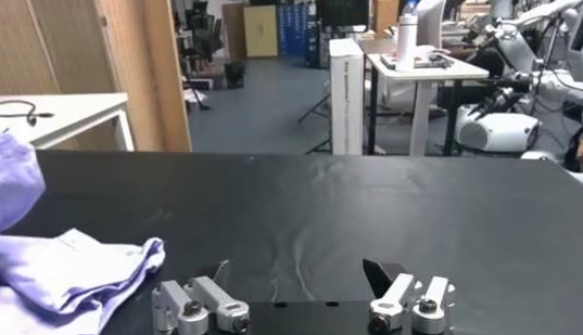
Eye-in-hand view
[request] So how far away from us is point 454,245 in this picture?
[reply] 0.417 meters
[request] With point 267,255 as zero, what's the depth of point 266,220?
[reply] 0.069 meters
[request] Farther one, point 498,230 or point 208,136?
[reply] point 208,136
[request] Point 267,255 and point 266,220: distance?
[reply] 0.076 meters
[request] Pick the nearer of point 257,280 and point 121,14.
[reply] point 257,280
[request] What distance separates point 498,230 from point 257,280?
[reply] 0.300 meters
